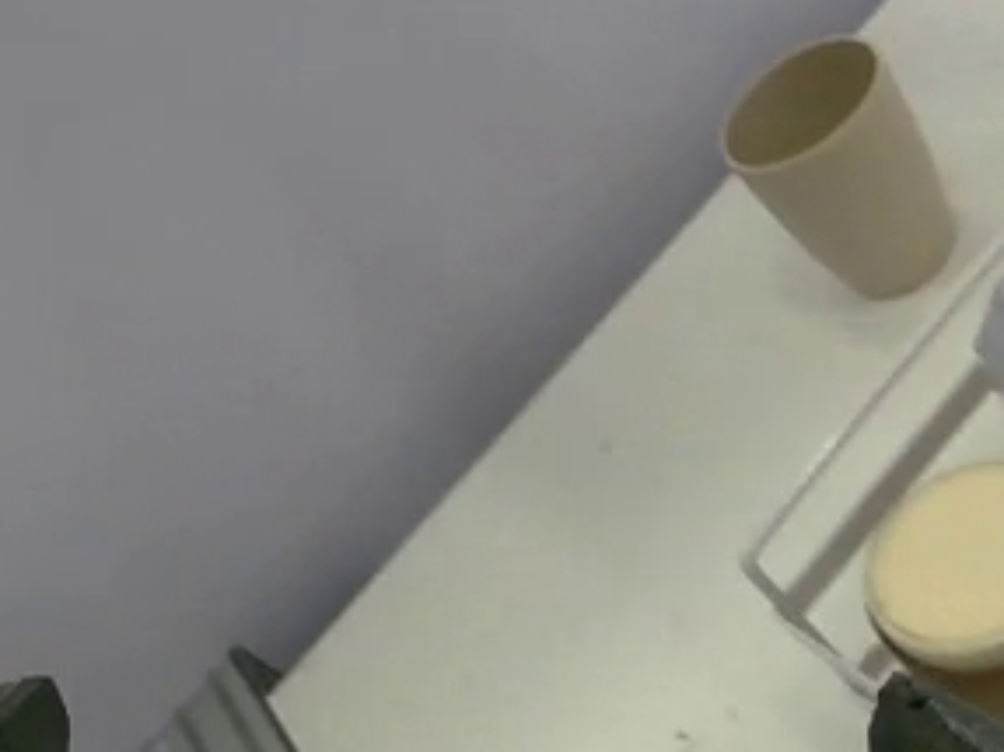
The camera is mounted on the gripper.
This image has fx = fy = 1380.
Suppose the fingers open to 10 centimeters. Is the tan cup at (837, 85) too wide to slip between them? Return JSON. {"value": false}
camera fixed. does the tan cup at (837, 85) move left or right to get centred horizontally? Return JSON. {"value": "left"}
